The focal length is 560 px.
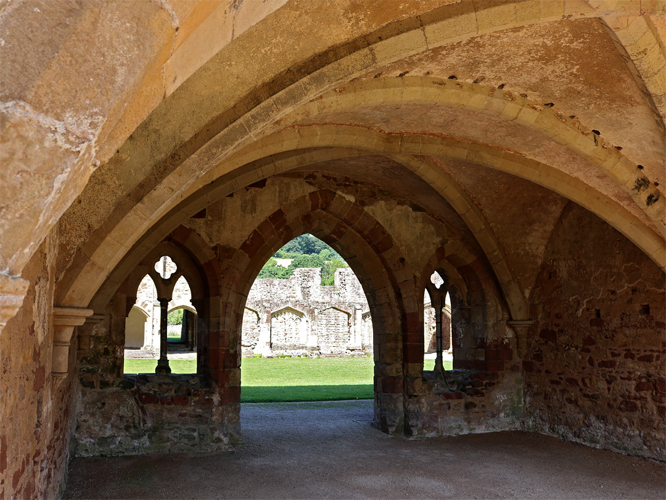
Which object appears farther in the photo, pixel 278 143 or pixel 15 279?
pixel 278 143

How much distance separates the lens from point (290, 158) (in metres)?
5.46

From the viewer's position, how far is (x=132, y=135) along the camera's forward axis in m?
3.14

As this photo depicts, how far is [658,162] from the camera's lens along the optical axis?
14.7 ft

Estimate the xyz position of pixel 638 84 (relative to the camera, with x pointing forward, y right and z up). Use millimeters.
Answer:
(3711, 2030, 1096)

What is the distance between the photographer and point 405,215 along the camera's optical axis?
24.1ft

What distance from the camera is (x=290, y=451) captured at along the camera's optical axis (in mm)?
6027

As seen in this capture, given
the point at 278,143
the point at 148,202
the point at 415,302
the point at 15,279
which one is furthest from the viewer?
the point at 415,302

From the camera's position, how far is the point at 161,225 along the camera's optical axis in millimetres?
5605

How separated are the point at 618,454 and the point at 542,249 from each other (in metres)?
2.55

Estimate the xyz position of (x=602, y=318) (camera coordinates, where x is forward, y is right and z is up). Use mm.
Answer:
(6254, 3013, -770)

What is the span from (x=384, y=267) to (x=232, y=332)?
2.16 meters

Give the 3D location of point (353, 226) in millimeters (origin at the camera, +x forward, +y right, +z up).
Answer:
(7199, 266, 298)

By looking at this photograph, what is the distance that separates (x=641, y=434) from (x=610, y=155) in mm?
3039

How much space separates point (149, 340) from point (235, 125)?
1632 centimetres

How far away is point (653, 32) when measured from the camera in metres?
3.21

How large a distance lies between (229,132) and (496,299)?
538cm

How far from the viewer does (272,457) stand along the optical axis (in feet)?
18.9

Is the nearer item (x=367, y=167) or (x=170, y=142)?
(x=170, y=142)

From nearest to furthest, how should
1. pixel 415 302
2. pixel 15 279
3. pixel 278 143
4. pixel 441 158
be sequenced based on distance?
1. pixel 15 279
2. pixel 278 143
3. pixel 441 158
4. pixel 415 302

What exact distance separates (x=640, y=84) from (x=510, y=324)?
4243 mm

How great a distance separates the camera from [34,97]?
4.01ft
